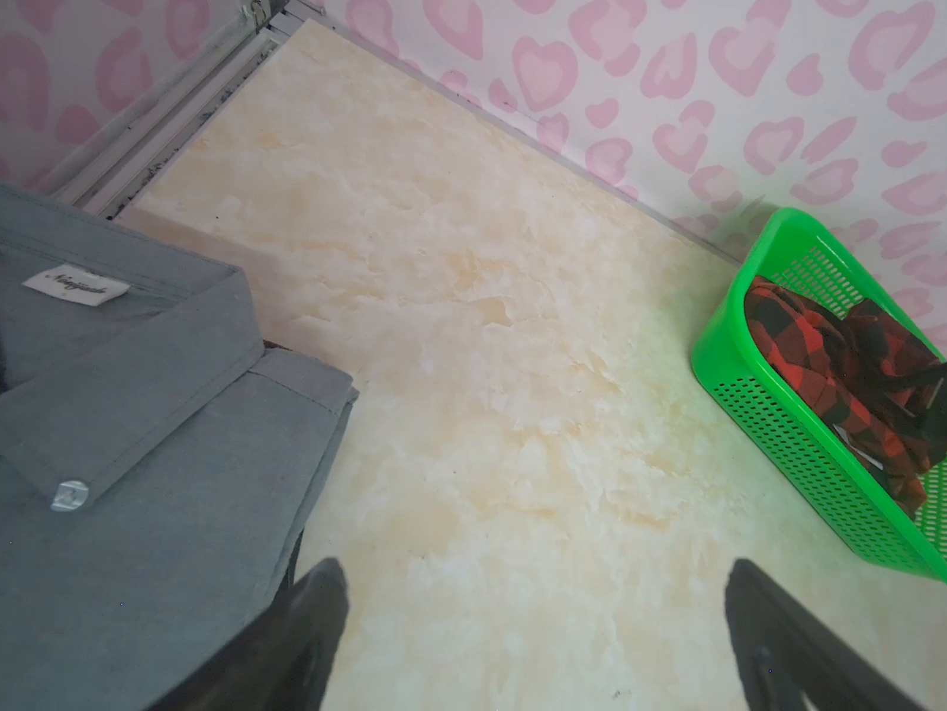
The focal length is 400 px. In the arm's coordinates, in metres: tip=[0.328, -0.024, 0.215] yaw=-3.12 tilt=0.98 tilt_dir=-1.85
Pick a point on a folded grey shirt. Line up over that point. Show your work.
Folded grey shirt: at (132, 493)
Spot straight below the gripper: (404, 570)
Offset right in the image: about -0.135 m
Offset up in the image: about 0.034 m
Image right, in the arm's axes = (cos(yaw), sin(yaw)) = (cos(-3.12), sin(-3.12)) = (-1.000, -0.022)
Image up, in the arm's axes = (-sin(yaw), cos(yaw)) = (0.022, -1.000)
Move = offset right * image right + offset up * image up = -0.135 * (-1.000, -0.022) + 0.034 * (0.022, -1.000) = (0.136, -0.031) m
Goal = tip + move = (0.328, -0.024) + (0.136, -0.031) = (0.464, -0.055) m
Distance to move = sqrt(0.136^2 + (-0.031)^2) = 0.139 m
Lined up already (within 0.02 m)? 0.139 >= 0.02, so no
